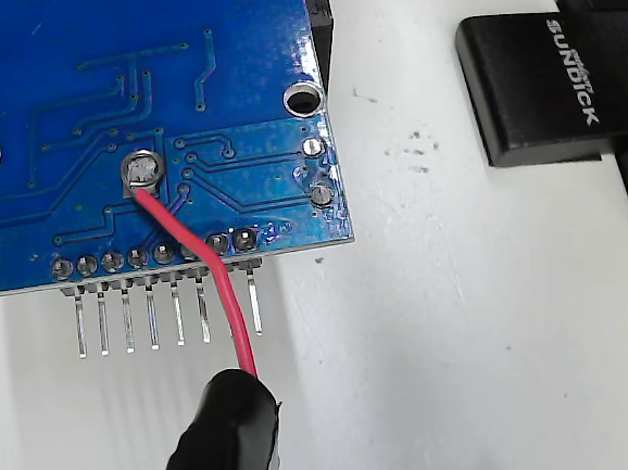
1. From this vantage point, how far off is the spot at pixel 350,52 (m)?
0.254 meters.
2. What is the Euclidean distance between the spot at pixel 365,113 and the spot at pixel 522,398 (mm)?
105 millimeters.
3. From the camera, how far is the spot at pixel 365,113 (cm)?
24.4 centimeters.
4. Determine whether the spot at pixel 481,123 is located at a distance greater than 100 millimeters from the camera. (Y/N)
Y.
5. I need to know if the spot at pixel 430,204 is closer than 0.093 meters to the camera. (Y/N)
N.
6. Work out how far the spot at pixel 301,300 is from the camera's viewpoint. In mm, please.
218 millimeters.
